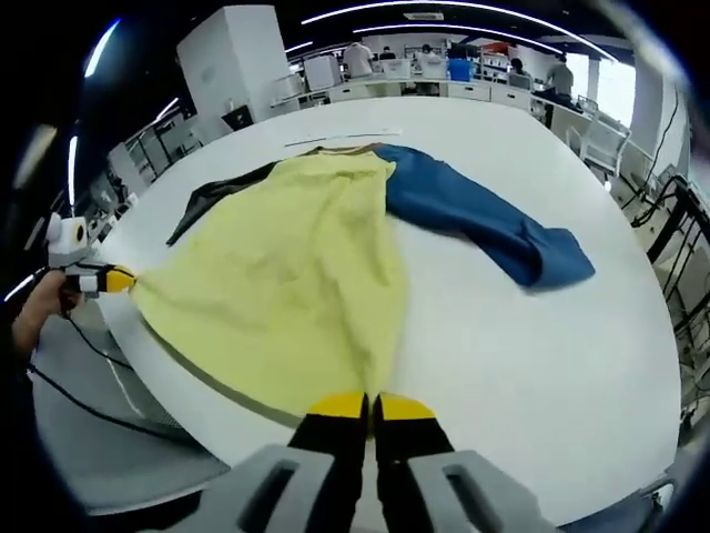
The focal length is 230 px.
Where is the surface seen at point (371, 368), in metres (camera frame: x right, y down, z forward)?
(0.002, 0.048, 0.127)

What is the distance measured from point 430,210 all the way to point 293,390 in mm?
208

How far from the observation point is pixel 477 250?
202 millimetres

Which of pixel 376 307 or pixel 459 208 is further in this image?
pixel 459 208

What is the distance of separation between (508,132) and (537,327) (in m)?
0.526

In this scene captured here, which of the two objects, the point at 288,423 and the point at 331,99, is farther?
the point at 331,99

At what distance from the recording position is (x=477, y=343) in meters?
0.150

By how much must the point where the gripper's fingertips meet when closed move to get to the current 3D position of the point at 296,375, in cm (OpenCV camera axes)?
(-5.8, 0.6, 1.4)

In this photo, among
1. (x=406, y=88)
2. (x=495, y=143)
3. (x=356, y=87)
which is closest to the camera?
(x=495, y=143)

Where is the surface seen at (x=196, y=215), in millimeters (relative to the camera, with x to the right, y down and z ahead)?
(-339, -135, 361)

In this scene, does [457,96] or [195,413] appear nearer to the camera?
[195,413]

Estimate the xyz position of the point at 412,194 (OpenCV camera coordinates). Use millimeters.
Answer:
(52, -102, 252)

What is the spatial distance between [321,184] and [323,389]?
0.269 meters

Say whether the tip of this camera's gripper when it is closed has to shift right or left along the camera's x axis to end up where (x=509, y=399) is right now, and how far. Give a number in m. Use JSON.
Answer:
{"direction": "right", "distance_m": 0.083}

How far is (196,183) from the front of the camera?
53.5 cm

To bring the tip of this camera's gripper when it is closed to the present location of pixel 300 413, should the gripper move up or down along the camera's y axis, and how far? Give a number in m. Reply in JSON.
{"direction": "down", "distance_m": 0.027}

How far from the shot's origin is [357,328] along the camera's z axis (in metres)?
0.147

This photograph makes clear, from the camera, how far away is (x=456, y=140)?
0.376m

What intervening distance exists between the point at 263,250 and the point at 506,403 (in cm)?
25.5

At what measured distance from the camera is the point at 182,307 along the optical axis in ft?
0.641

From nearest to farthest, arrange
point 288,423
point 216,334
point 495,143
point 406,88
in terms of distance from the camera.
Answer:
1. point 288,423
2. point 216,334
3. point 495,143
4. point 406,88

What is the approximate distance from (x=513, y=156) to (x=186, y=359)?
1.861 feet

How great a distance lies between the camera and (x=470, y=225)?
20.9cm

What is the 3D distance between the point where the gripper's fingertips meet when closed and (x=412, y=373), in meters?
0.026

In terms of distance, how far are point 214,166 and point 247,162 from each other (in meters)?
0.248

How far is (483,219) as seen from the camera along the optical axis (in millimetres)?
215

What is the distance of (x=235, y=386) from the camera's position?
5.78 inches
